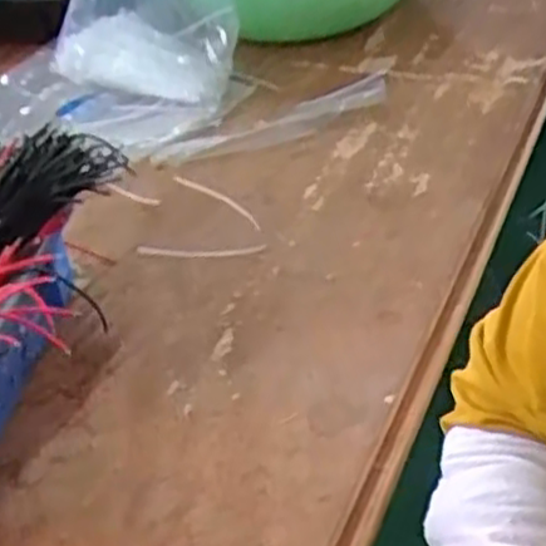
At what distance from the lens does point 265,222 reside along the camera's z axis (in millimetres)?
672

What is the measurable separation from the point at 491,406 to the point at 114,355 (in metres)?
0.262

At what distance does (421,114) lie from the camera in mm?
766

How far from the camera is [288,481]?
0.486 metres

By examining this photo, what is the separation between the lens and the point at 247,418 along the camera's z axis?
52.3cm

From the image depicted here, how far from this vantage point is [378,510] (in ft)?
1.584

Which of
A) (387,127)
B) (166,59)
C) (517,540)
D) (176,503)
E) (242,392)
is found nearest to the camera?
(517,540)

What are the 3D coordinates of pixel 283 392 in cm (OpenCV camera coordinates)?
(0.6, 7.4, 53.5)

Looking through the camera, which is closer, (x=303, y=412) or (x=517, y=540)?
(x=517, y=540)

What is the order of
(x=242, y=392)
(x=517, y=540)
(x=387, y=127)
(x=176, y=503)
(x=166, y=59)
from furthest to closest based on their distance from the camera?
(x=166, y=59) → (x=387, y=127) → (x=242, y=392) → (x=176, y=503) → (x=517, y=540)

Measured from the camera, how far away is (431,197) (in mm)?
666

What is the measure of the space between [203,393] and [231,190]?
23.1 centimetres

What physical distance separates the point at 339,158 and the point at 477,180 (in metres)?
0.123

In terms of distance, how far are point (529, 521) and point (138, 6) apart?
0.688 meters

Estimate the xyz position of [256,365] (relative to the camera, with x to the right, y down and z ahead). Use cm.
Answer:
(-1.0, 6.0, 55.4)

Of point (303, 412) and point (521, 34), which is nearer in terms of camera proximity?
point (303, 412)

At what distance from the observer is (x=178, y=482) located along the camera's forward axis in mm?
494

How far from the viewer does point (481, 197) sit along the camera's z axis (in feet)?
2.149

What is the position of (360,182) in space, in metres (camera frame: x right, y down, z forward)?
(0.072, -0.074, 0.697)

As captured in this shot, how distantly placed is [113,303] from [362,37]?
443 mm

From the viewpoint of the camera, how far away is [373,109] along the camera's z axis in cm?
77.6

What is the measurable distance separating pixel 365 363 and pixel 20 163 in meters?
0.250

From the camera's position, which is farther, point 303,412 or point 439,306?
point 439,306
